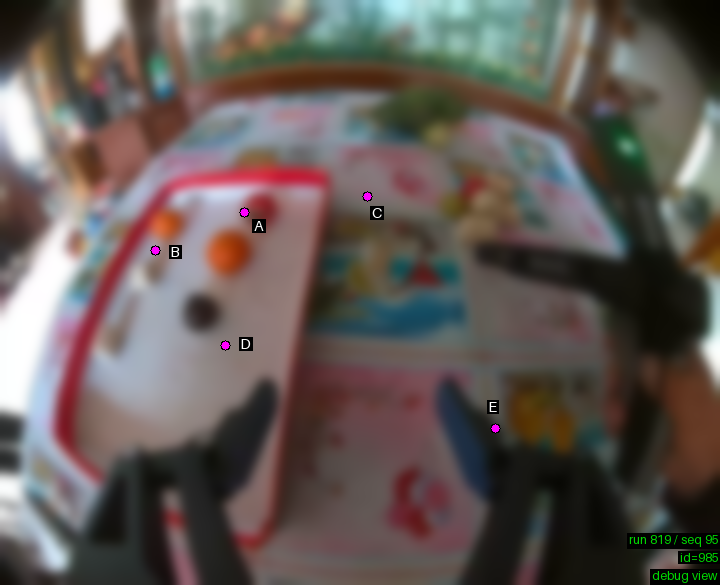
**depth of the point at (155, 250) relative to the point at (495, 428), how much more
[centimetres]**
14.3 centimetres

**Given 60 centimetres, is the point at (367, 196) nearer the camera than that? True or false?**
True

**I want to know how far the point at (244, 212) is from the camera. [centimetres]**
21.5 centimetres

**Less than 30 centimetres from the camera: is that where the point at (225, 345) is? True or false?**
True

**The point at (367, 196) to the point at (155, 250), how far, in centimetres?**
22.6 centimetres

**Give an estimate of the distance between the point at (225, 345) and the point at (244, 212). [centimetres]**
11.7 centimetres

